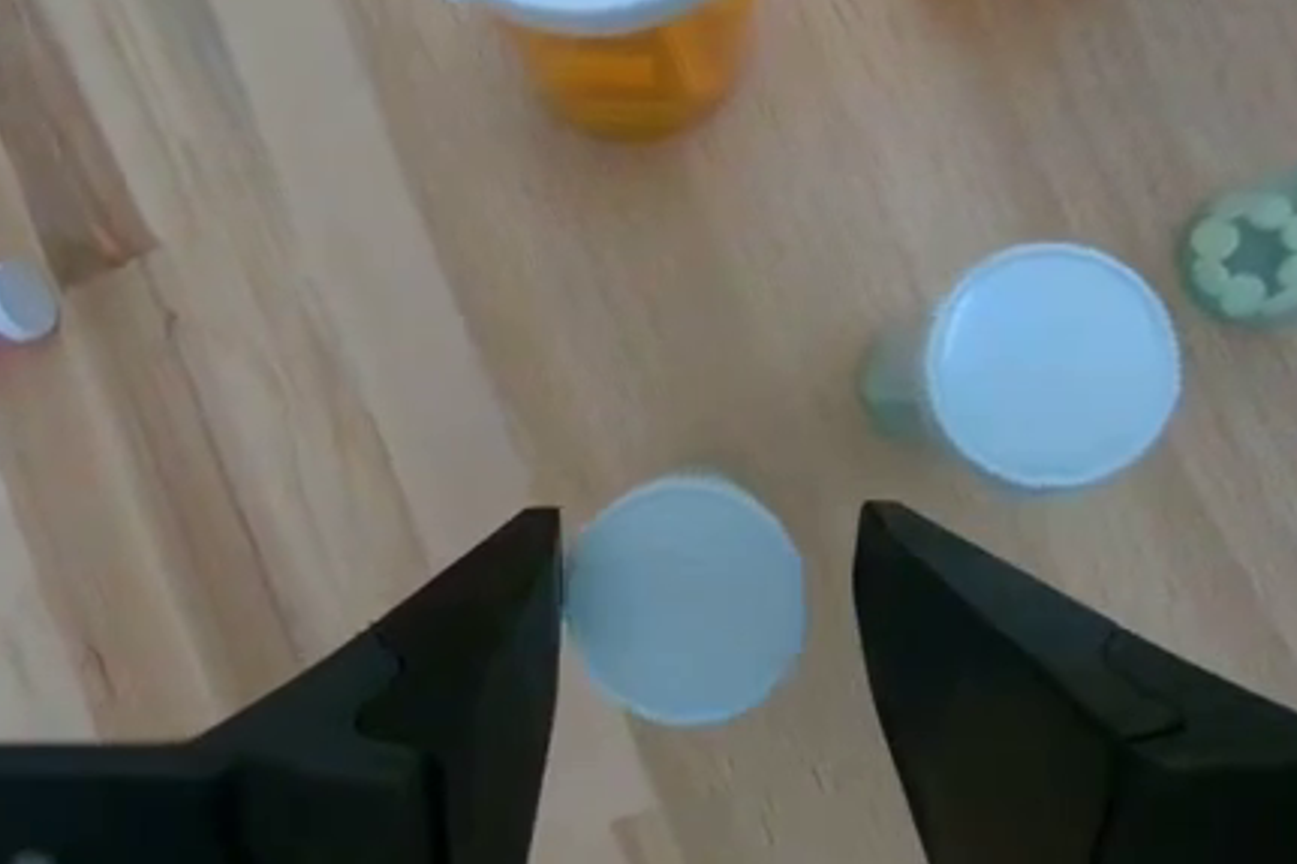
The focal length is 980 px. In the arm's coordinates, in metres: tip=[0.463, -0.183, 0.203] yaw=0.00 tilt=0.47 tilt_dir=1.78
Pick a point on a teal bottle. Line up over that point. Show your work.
Teal bottle: at (681, 597)
Where the gripper would land: (717, 545)
Error right in the image ≈ -0.004 m
Error up in the image ≈ -0.004 m
Image right, in the arm's axes = (cos(yaw), sin(yaw)) = (cos(0.00), sin(0.00)) = (1.000, 0.000)
Image up, in the arm's axes = (-sin(yaw), cos(yaw)) = (0.000, 1.000)
Move = error right × image right + error up × image up = -0.004 × (1.000, 0.000) + (-0.004) × (0.000, 1.000) = (-0.004, -0.004) m
New position = tip + move = (0.463, -0.183) + (-0.004, -0.004) = (0.459, -0.187) m
Distance to move = √((-0.004)² + (-0.004)²) = 0.006 m
Lined up before the move (within 0.02 m)? 0.006 < 0.02, so yes
